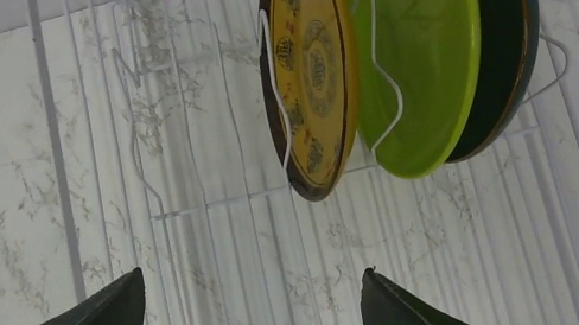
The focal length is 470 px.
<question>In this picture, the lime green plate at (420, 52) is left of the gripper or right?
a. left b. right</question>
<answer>b.</answer>
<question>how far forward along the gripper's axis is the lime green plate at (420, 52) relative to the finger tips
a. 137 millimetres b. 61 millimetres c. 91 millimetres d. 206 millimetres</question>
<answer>a.</answer>
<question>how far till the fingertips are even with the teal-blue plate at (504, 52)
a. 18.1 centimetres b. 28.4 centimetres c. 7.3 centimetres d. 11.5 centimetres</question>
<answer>d.</answer>
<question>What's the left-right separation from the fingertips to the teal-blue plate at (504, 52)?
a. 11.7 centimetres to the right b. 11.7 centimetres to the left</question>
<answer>a.</answer>
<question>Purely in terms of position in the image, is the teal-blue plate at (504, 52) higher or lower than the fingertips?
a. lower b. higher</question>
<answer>b.</answer>
